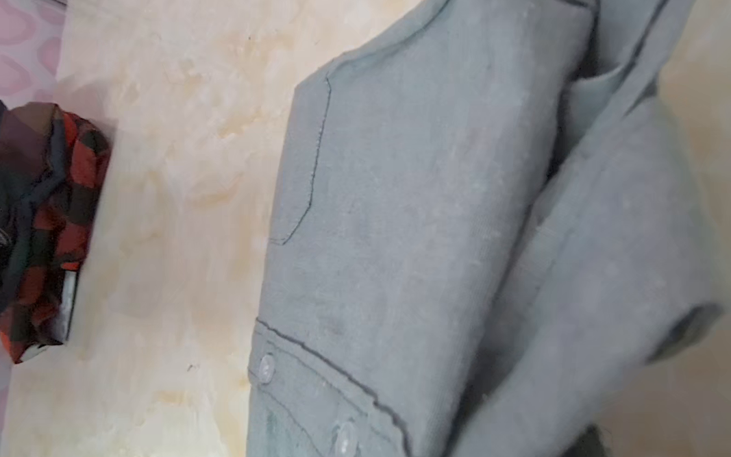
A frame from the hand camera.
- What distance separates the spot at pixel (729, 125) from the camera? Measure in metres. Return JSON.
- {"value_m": 0.147}
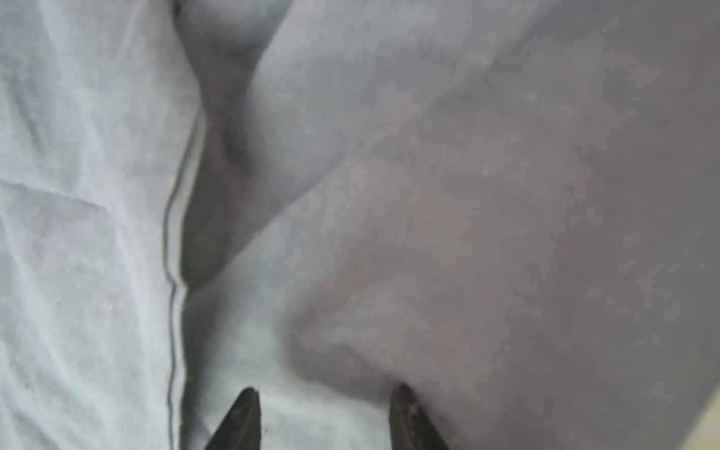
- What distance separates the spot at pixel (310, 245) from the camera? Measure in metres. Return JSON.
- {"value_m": 0.094}
